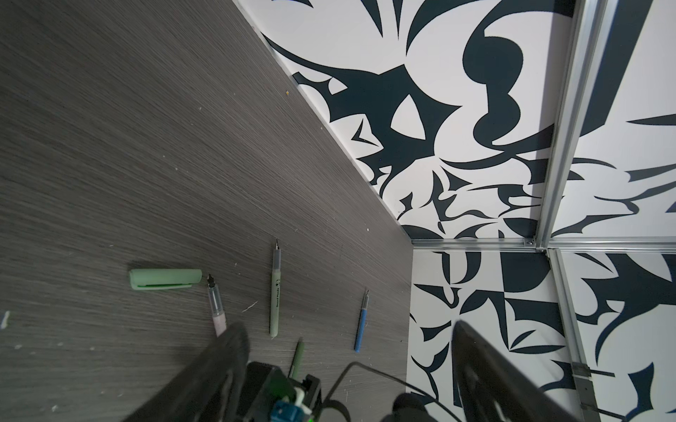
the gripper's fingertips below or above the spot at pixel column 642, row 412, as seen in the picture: above
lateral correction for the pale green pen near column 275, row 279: left
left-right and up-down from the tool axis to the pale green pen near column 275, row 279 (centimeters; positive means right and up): -9.6, -15.2
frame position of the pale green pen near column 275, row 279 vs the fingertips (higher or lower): higher
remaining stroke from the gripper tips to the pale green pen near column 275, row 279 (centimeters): 19.0
